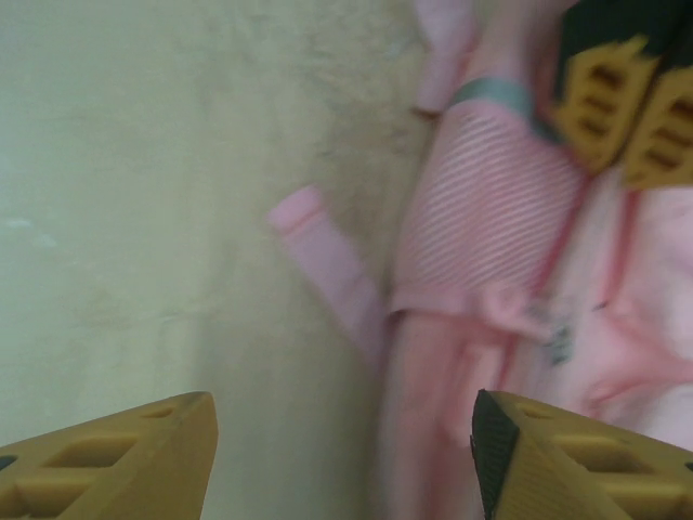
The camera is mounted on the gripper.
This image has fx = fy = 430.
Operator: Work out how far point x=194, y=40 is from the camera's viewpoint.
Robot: 17.2 cm.
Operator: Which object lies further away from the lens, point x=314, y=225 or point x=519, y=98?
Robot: Point x=314, y=225.
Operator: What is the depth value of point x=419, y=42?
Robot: 22.6 cm.
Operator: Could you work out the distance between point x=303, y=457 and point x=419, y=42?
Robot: 21.3 cm.
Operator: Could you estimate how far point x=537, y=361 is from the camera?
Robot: 14.8 cm.
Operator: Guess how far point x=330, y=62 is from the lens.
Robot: 20.0 cm.
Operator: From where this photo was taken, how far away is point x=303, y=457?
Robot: 18.4 cm.
